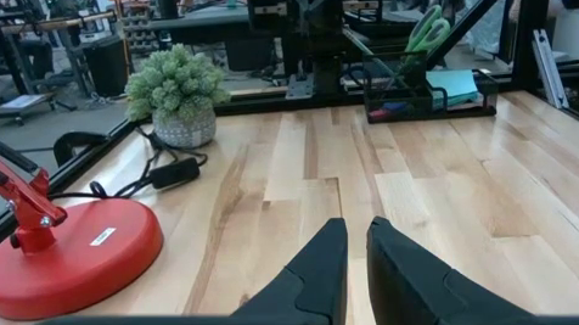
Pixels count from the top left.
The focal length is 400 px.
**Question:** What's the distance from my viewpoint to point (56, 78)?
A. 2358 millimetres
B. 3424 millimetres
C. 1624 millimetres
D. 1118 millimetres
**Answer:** B

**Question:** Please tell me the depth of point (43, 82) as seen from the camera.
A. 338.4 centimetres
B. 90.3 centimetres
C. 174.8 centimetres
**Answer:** A

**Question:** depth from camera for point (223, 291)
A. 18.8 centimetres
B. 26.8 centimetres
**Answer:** B

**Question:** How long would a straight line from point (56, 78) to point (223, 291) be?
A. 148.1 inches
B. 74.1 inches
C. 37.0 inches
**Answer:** A

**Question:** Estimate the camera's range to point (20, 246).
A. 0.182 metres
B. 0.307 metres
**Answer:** B

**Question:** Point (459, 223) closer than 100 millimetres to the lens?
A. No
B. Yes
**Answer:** A

